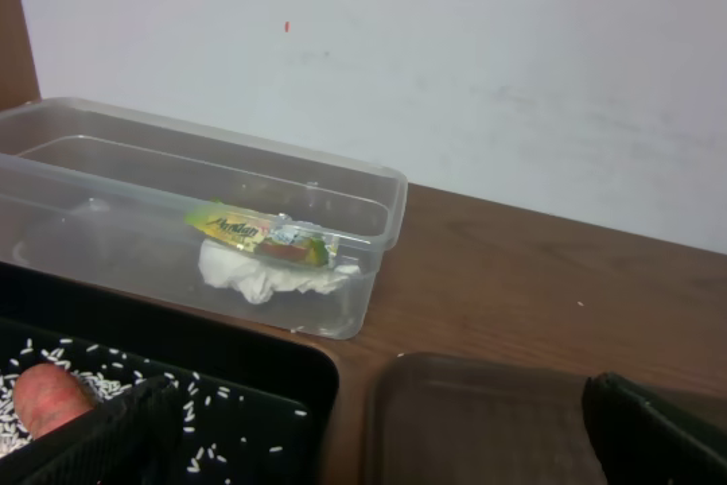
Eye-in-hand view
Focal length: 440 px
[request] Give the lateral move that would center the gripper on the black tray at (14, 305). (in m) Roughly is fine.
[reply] 0.24 left
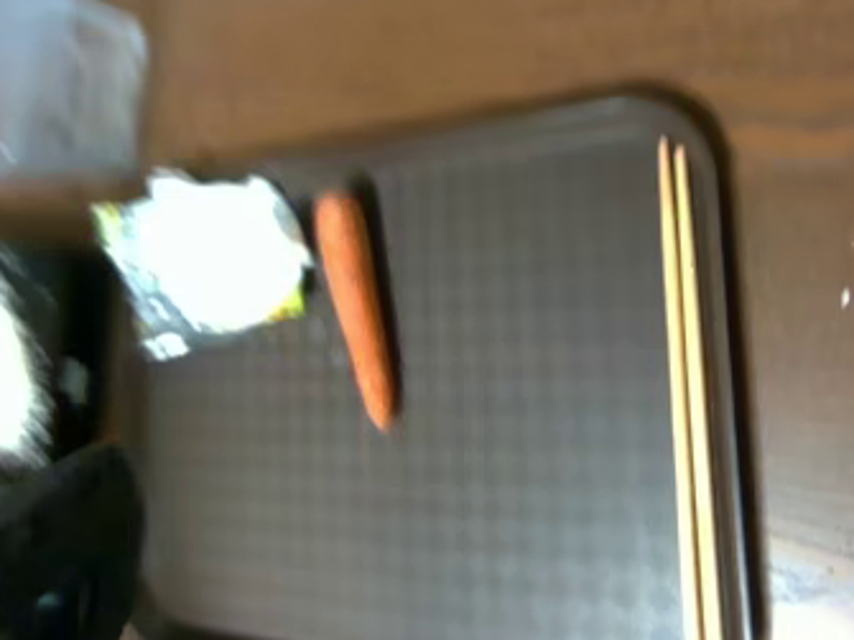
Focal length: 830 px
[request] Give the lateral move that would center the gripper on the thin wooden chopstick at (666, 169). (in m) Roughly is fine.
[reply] 0.07 right
